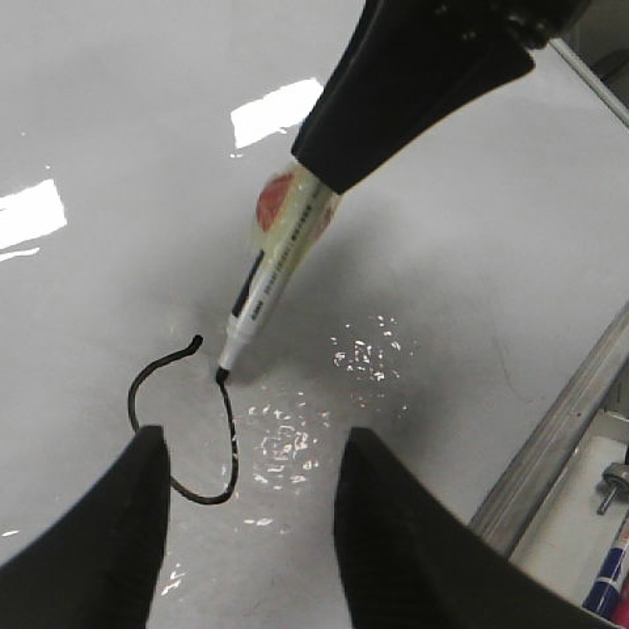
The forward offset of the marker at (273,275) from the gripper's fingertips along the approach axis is 13.2 cm.
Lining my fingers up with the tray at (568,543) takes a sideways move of 22.9 cm right.
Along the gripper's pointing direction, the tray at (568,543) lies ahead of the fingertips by 27.4 cm.
